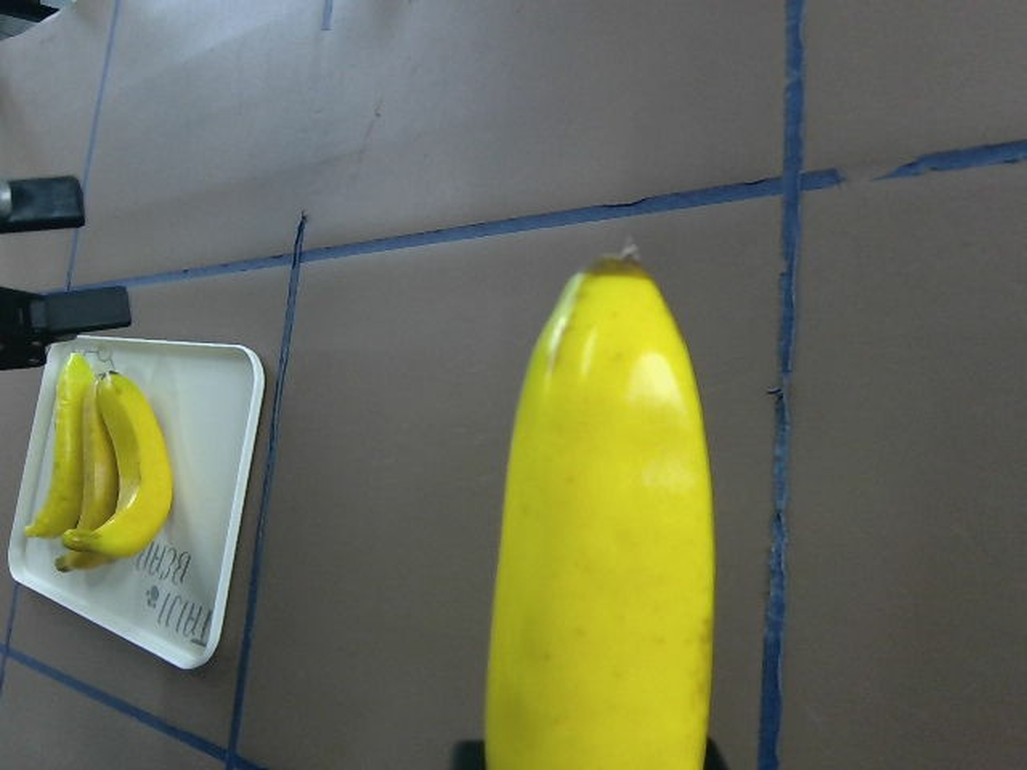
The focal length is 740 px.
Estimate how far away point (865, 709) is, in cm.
33.5
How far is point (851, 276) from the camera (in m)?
0.368
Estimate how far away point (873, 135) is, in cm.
37.3
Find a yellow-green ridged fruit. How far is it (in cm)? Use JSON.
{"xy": [600, 653], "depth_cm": 11.7}
